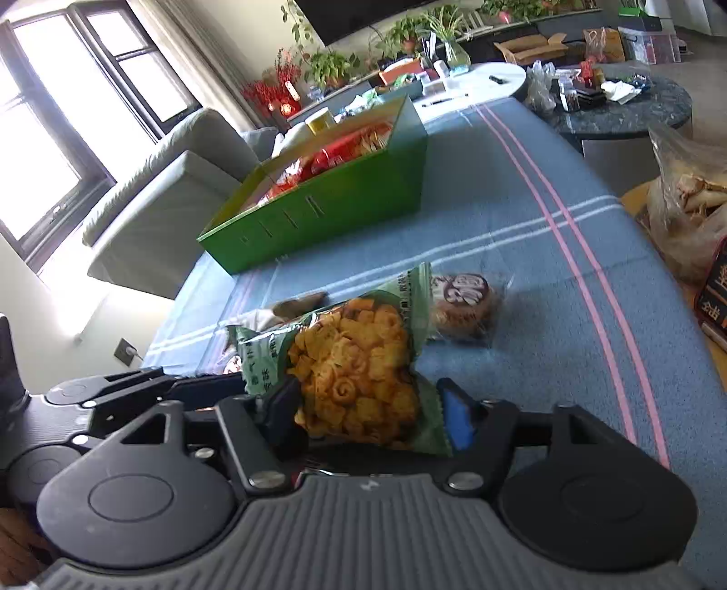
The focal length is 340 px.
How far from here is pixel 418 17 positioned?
1728 millimetres

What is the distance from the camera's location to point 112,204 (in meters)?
0.68

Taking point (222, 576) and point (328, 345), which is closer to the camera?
point (222, 576)

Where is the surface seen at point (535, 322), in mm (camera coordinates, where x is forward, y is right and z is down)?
(171, 93, 11)

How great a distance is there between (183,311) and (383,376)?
41.8 cm

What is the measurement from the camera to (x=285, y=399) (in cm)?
10.7

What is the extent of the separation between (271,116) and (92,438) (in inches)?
105.54

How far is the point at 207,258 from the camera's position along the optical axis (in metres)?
0.54

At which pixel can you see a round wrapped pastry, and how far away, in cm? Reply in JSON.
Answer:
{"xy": [464, 308], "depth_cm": 17.5}

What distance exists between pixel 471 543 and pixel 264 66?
113.01 inches

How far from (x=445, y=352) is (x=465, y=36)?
2.48 meters

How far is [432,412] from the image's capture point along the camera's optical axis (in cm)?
12.8

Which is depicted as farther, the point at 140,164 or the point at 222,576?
the point at 140,164

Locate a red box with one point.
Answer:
(714, 290)

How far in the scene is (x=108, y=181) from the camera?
3.987 feet

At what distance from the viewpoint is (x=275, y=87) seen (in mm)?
2103

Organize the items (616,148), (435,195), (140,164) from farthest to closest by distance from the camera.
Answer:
1. (140,164)
2. (616,148)
3. (435,195)

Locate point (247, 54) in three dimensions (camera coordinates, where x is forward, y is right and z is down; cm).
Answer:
(198.4, -92.5, -191.9)

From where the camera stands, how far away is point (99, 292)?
1.06 m
